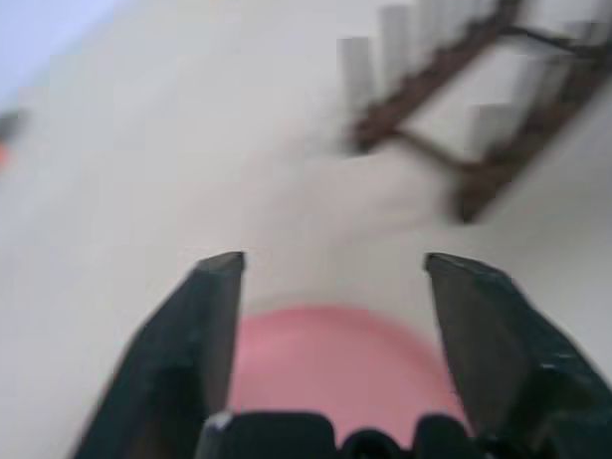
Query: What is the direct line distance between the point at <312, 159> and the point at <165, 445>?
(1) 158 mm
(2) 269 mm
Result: (2) 269 mm
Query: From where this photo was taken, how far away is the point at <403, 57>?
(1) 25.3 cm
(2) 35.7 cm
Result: (2) 35.7 cm
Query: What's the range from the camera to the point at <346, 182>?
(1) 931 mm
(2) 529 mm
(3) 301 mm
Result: (3) 301 mm
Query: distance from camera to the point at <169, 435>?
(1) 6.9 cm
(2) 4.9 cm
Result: (1) 6.9 cm
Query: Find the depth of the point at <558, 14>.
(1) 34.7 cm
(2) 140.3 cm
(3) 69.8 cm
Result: (1) 34.7 cm
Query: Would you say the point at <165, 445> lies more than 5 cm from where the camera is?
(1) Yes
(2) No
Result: (1) Yes
